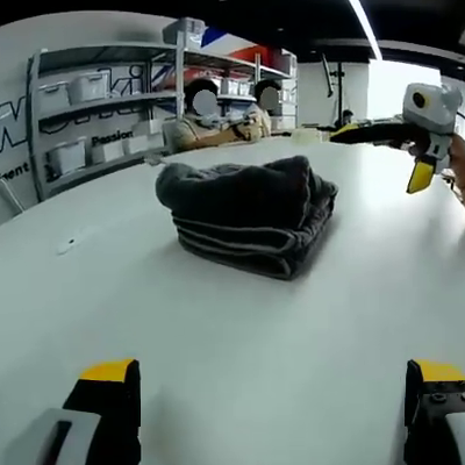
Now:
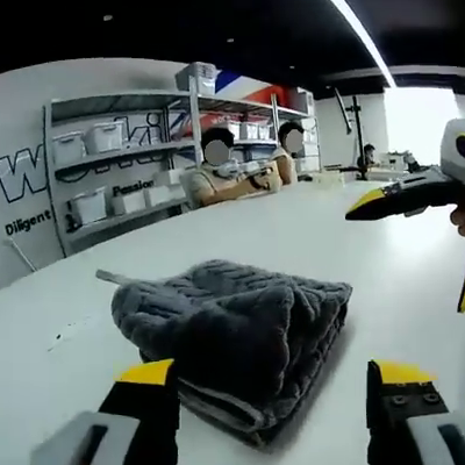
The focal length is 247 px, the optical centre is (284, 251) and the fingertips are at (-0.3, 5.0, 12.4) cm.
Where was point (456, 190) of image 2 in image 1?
[413, 131]
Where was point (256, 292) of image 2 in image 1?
[282, 159]
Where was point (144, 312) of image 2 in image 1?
[192, 177]
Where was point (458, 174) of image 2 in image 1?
[413, 119]
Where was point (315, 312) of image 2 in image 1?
[318, 185]
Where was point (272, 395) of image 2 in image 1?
[297, 224]
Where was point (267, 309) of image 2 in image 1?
[295, 166]
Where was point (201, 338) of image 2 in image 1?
[243, 188]
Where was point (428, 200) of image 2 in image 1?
[392, 136]
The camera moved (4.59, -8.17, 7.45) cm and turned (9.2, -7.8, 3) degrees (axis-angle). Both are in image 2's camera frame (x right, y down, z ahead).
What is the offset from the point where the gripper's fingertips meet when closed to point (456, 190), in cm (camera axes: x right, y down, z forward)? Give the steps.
Same point in image 1: (413, 131)
Lens distortion: too large to triangulate
Depth ~ 21.1 cm
Right of the camera ~ 18.4 cm
Down from the camera ~ -6.6 cm
Offset = (right, down, depth) - fingertips = (18.4, -6.6, 21.1) - (-0.3, 5.0, 12.4) = (18.7, -11.6, 8.7) cm
Between the fingers? no
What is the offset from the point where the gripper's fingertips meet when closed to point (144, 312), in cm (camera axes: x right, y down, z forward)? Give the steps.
Same point in image 1: (192, 177)
Lens distortion: too large to triangulate
Depth ~ 17.3 cm
Right of the camera ~ -11.4 cm
Down from the camera ~ 4.9 cm
Offset = (right, down, depth) - fingertips = (-11.4, 4.9, 17.3) - (-0.3, 5.0, 12.4) = (-11.1, -0.1, 4.9) cm
Between the fingers? no
